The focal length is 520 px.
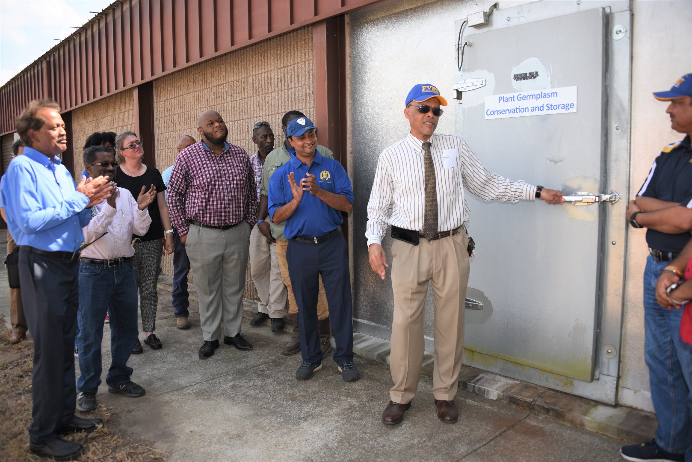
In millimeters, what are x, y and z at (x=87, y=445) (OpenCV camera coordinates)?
(-1635, 1358, 3283)

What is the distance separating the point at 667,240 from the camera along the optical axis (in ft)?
8.70

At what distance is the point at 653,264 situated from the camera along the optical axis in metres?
2.74

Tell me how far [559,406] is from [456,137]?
6.29 ft

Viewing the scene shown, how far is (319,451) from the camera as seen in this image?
311 cm

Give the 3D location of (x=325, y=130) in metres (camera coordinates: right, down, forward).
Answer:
(-0.20, -0.97, 5.04)

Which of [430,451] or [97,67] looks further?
[97,67]

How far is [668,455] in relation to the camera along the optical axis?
2791 millimetres

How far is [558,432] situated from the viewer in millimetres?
3240

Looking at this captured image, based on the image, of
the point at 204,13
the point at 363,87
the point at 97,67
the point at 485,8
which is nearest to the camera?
the point at 485,8

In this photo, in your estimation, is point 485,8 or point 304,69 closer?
point 485,8

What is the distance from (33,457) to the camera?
10.4ft

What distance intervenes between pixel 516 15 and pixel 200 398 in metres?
3.64

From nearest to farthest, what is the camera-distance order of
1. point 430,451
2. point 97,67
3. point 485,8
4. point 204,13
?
point 430,451
point 485,8
point 204,13
point 97,67

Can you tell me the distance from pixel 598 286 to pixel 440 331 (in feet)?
3.50

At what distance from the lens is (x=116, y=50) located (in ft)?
29.0

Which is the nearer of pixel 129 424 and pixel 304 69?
pixel 129 424

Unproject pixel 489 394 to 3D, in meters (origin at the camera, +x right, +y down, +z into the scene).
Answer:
(1.04, 1.18, 3.76)

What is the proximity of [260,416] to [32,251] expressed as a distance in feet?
5.93

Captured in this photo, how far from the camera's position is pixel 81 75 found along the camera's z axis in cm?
1022

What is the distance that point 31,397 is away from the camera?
4.04 m

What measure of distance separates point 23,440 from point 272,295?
265cm

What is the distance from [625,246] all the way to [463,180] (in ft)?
3.68
